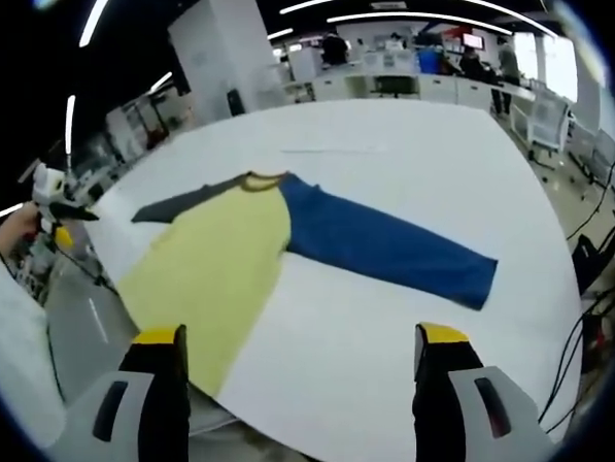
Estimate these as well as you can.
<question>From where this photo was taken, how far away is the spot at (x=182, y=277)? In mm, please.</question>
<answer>That's 341 millimeters.</answer>
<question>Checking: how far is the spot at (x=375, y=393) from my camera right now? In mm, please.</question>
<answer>About 168 millimeters.</answer>
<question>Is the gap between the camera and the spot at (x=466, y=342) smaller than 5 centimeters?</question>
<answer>no</answer>
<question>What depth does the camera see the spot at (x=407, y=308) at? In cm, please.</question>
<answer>It's 22.6 centimeters away.</answer>
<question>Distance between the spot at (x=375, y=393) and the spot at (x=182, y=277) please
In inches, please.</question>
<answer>It comes to 13.7 inches.</answer>
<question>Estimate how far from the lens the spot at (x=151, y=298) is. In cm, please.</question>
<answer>Around 32.0 centimeters.</answer>
